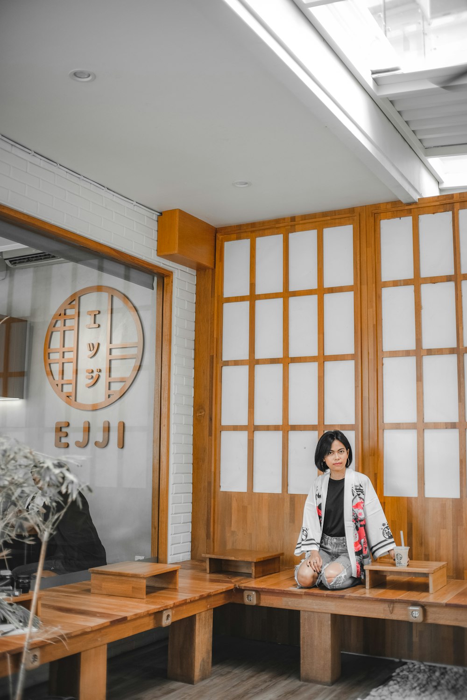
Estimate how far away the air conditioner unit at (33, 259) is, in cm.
371.9
